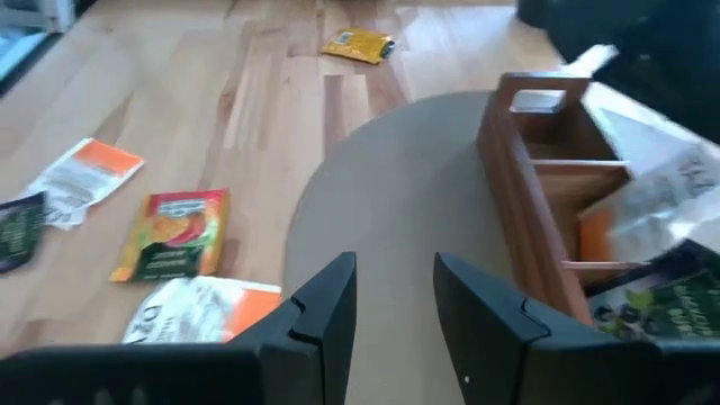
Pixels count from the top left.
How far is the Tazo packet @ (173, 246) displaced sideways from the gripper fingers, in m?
0.14 to the left
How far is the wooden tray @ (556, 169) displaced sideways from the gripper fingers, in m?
0.12 to the right
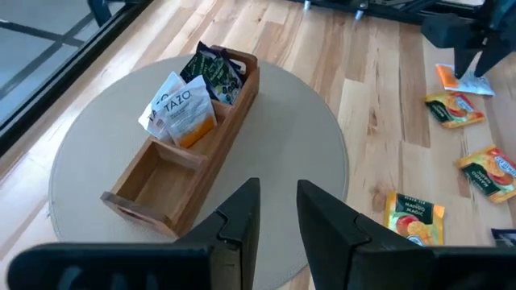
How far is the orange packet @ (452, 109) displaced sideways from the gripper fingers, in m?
0.28 to the right
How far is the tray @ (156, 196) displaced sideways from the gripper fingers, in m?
0.13 to the left
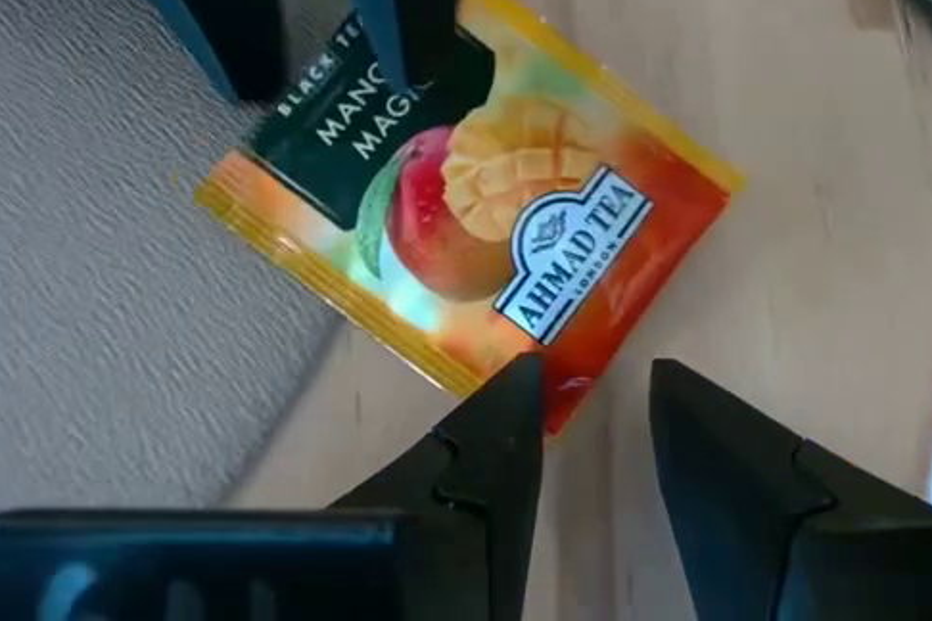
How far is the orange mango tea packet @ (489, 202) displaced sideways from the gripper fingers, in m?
0.02 to the left
